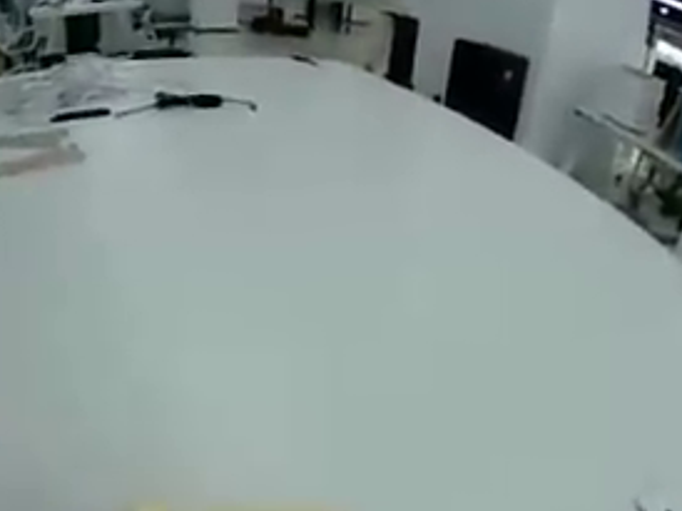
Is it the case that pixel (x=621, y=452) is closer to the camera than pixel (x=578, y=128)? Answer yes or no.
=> yes
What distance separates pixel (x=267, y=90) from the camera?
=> The range from the camera to pixel (x=267, y=90) is 48.6 inches.
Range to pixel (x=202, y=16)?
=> The depth of pixel (x=202, y=16) is 226.6 inches.
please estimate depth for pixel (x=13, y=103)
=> Measured from the camera, pixel (x=13, y=103) is 38.5 inches away.
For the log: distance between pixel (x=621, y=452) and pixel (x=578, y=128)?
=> The distance separating pixel (x=621, y=452) and pixel (x=578, y=128) is roughly 110.7 inches.
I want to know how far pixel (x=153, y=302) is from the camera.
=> The camera sees pixel (x=153, y=302) at a depth of 17.8 inches.
